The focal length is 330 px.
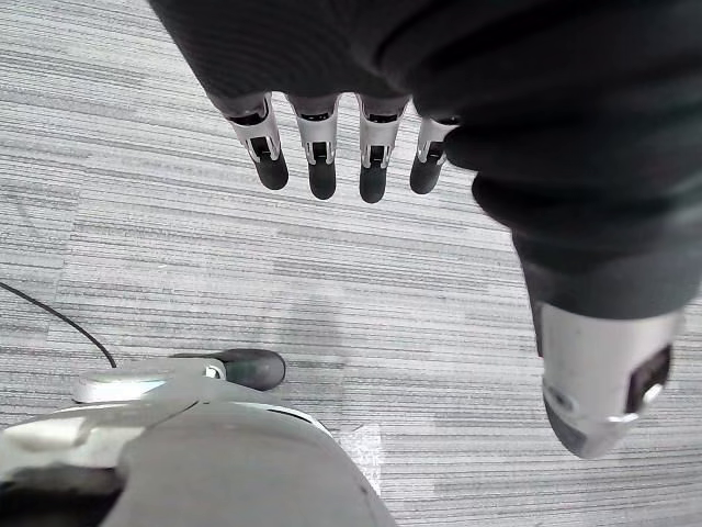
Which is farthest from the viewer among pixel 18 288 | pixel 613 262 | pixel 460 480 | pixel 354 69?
pixel 460 480

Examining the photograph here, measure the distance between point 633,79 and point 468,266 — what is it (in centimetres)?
64.4

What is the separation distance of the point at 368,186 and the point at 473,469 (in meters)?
0.62

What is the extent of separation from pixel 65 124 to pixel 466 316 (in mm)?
768

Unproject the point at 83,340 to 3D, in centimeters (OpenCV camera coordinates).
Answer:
(-42.3, 10.3, 50.6)

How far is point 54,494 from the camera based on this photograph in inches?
4.18

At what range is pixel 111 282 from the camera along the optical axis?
522 millimetres

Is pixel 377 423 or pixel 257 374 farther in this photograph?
pixel 377 423

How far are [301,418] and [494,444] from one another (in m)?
0.56

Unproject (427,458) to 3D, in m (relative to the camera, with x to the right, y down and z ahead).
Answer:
(0.119, 0.330, 0.593)

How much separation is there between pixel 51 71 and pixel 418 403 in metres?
0.84

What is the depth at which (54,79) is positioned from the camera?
53.7 cm

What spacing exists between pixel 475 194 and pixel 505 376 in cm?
66.8

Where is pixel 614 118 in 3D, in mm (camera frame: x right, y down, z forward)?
(35, -21, 46)

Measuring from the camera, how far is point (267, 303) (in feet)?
1.86

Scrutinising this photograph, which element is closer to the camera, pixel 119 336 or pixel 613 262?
pixel 613 262

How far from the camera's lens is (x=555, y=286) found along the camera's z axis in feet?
0.22

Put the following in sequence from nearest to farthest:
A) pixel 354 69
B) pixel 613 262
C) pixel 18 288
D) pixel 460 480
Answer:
pixel 613 262
pixel 354 69
pixel 18 288
pixel 460 480

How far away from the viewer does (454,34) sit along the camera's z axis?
54mm

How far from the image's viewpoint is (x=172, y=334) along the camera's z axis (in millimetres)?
532

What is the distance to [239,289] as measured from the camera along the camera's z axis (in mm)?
560

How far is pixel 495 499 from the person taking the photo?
2.025 feet

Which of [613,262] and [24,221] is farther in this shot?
[24,221]
